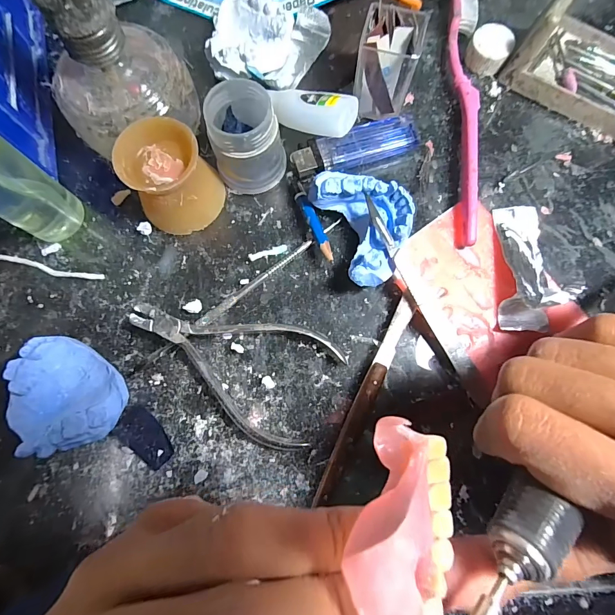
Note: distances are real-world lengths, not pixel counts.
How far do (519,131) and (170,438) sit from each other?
0.296 meters

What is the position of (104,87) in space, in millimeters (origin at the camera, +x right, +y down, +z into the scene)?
(-110, -118, 193)

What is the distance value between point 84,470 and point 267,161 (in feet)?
0.665

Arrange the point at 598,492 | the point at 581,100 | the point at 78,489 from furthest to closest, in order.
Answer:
the point at 581,100 > the point at 78,489 > the point at 598,492

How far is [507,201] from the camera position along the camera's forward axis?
0.231 meters

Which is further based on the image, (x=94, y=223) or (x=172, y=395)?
(x=94, y=223)

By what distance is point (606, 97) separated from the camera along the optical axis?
23.2 cm

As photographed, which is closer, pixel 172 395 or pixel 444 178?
pixel 172 395

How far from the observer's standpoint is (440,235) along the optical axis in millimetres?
223

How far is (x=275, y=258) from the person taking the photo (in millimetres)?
224

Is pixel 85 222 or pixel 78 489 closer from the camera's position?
pixel 78 489

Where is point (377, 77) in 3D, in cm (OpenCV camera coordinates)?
(4.2, -13.7, 21.2)

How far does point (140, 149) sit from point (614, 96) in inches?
11.75

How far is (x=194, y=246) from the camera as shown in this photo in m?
0.227

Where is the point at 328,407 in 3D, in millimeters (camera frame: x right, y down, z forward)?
(12, 57, 206)

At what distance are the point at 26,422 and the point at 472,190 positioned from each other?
279 mm

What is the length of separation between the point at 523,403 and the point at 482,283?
0.416 feet

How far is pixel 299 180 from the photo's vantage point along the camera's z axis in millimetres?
227

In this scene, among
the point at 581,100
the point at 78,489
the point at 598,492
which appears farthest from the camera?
the point at 581,100

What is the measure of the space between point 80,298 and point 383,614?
0.223 m

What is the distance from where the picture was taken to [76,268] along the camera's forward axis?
226 millimetres

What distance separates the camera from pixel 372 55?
0.201m

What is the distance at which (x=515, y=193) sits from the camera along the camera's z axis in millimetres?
233
